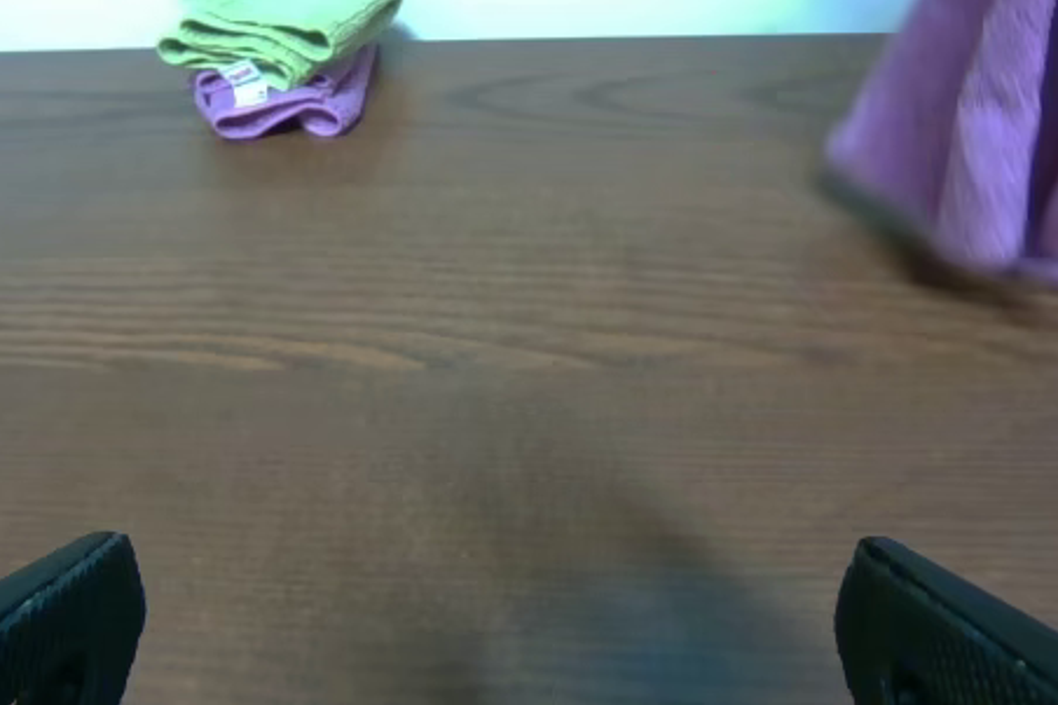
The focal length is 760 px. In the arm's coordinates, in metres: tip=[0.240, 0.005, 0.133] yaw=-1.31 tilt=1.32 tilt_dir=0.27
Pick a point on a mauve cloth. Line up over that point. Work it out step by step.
Mauve cloth: at (324, 104)
Where the gripper would land: below the image
Gap right in the image: about -0.103 m
Gap up in the image: about 0.379 m
Image right, in the arm's axes = (cos(yaw), sin(yaw)) = (cos(-1.31), sin(-1.31)) = (0.258, -0.966)
Image up, in the arm's axes = (-sin(yaw), cos(yaw)) = (0.966, 0.258)
Move = gap right * image right + gap up * image up = -0.103 * (0.258, -0.966) + 0.379 * (0.966, 0.258) = (0.340, 0.197) m
New position = tip + move = (0.240, 0.005) + (0.340, 0.197) = (0.580, 0.202) m
Length of the move = sqrt(0.340^2 + 0.197^2) = 0.393 m
Lined up before the move (within 0.02 m)? 0.393 >= 0.02, so no
